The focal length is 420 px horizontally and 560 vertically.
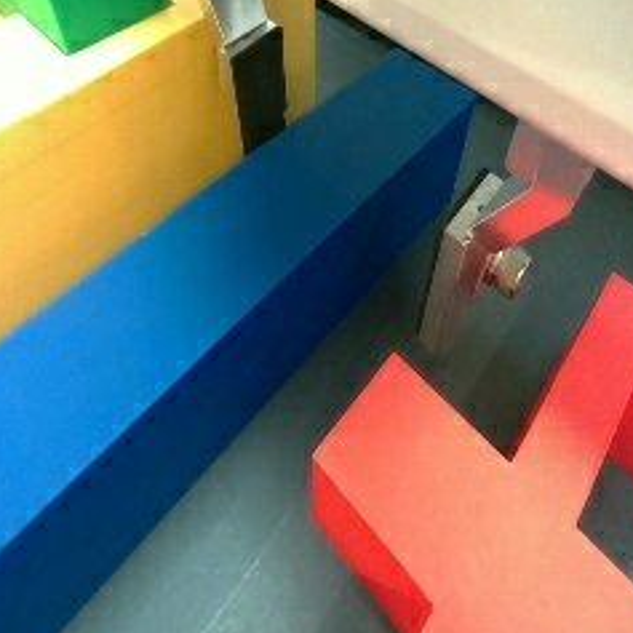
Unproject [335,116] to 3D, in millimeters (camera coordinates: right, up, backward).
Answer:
(7, 52, -144)

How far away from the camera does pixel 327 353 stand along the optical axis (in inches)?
5.59

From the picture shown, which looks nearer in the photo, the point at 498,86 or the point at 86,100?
the point at 498,86

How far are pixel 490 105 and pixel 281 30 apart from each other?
0.120m

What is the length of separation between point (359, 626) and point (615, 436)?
0.085 m

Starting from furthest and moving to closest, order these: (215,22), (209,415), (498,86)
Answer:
(215,22) → (209,415) → (498,86)

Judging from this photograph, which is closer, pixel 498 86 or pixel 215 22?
pixel 498 86

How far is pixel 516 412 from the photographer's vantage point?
0.132 m

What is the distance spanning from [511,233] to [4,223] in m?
0.141

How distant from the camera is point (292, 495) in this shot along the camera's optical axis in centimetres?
11.9

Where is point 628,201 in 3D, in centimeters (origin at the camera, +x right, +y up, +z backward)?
(13.8, 3.8, -18.2)

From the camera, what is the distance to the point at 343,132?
0.457ft

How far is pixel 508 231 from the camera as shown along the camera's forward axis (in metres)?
0.104

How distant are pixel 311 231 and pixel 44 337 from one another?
6.9 cm

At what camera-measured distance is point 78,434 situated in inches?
3.43

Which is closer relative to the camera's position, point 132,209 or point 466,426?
point 466,426

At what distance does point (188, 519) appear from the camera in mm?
115

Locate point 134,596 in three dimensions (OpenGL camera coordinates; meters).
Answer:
(-0.046, -0.054, -0.106)

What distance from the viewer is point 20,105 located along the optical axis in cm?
11.4

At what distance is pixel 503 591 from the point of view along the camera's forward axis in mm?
80

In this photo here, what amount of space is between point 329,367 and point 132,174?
0.279 ft

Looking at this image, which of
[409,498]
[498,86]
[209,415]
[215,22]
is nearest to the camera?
[498,86]

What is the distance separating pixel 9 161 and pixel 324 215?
0.289ft
